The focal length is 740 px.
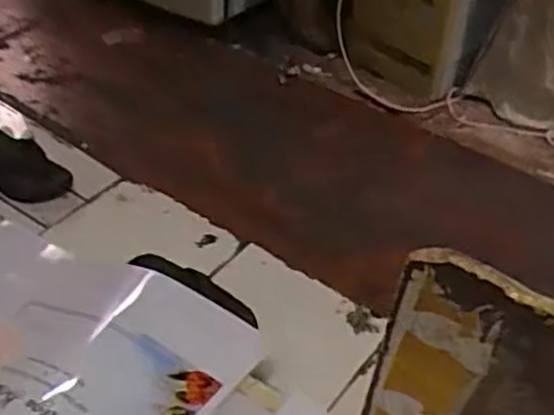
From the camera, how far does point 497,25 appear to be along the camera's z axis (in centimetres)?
146.8

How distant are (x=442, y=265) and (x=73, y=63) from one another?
131.5 centimetres

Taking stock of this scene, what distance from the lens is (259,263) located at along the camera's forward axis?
1.261m

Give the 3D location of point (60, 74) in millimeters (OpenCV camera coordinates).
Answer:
(-508, -313, 1751)

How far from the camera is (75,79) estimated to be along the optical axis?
1754mm

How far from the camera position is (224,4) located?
1.756 m

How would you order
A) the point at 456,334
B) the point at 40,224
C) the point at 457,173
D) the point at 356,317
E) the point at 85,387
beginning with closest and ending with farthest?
1. the point at 456,334
2. the point at 85,387
3. the point at 356,317
4. the point at 40,224
5. the point at 457,173

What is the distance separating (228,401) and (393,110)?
924 mm

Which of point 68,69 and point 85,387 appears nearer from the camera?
point 85,387

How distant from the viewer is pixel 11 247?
4.284ft

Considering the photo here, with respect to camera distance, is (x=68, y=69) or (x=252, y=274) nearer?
(x=252, y=274)

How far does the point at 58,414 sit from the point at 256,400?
24.7 centimetres

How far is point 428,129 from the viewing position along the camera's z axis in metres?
1.627

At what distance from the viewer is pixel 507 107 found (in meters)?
1.678

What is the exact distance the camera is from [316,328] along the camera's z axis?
3.953ft

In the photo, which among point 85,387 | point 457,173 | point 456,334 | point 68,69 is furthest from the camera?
point 68,69

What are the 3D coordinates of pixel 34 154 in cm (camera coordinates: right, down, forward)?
(-48.7, -10.7, 149.8)

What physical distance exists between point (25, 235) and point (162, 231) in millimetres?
247

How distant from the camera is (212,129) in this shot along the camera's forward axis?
156.6 cm

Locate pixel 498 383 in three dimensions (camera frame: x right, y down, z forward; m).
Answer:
(0.220, 0.174, 0.737)

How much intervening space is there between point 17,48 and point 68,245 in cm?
70.1
